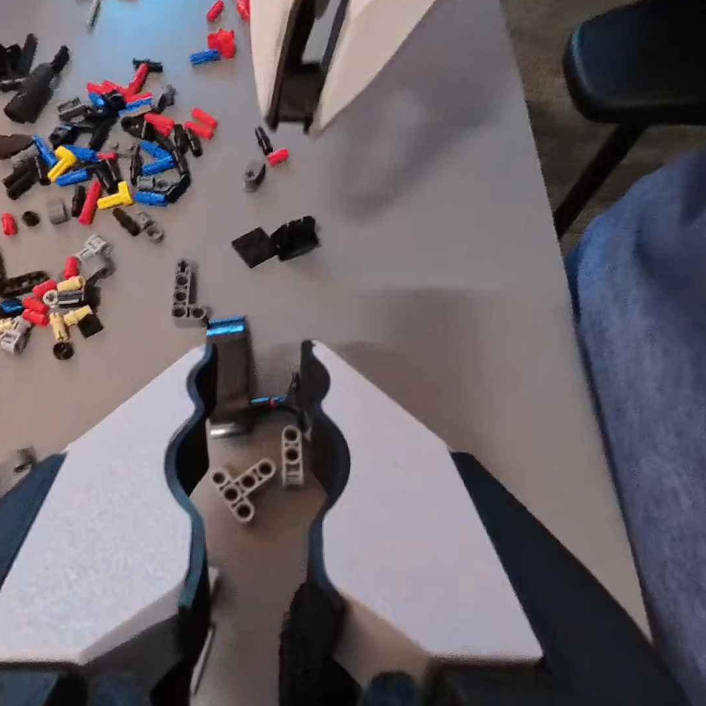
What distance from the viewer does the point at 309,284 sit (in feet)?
0.80

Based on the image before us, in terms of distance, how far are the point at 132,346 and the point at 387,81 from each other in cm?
20.4

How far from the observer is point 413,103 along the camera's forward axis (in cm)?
30.5

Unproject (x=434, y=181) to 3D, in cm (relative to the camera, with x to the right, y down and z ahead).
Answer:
(3.5, -8.3, 28.3)

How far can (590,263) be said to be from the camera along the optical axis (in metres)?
0.25

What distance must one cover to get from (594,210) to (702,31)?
3.347 ft

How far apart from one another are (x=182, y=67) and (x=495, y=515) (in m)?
0.30

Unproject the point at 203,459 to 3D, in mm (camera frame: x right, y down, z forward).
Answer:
(-31, 22, 103)

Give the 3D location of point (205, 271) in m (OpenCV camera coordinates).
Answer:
(-0.071, -0.037, 0.239)

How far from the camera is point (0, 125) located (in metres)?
0.26

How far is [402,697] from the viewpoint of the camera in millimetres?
56

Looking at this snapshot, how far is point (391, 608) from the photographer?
0.07m

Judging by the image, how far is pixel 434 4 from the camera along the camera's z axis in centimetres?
13.5

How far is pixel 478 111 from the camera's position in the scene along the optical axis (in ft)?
1.01

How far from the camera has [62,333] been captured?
0.21 meters
